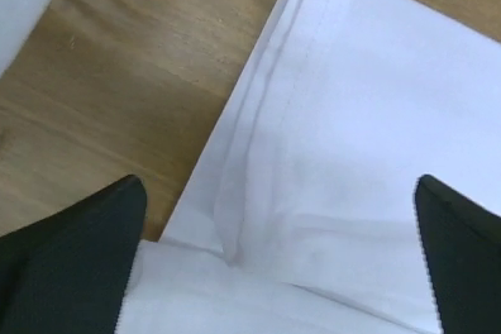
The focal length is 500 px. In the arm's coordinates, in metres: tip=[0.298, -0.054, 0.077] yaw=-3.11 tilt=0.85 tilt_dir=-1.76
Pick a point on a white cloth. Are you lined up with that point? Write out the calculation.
White cloth: at (366, 94)
Where the gripper would land, going straight down: (247, 162)
Gap right in the picture ≈ 0.054 m
Gap up in the picture ≈ 0.029 m
Picture right, in the arm's axes = (cos(yaw), sin(yaw)) = (cos(-3.11), sin(-3.11)) = (-1.000, -0.032)
Picture up, in the arm's axes = (-sin(yaw), cos(yaw)) = (0.032, -1.000)
Move = gap right * picture right + gap up * picture up = 0.054 * (-1.000, -0.032) + 0.029 * (0.032, -1.000) = (-0.053, -0.031) m
Goal = tip + move = (0.298, -0.054) + (-0.053, -0.031) = (0.245, -0.085) m
Length of the move = sqrt((-0.053)^2 + (-0.031)^2) = 0.061 m
Lined up (within 0.02 m)? 0.061 >= 0.02, so no
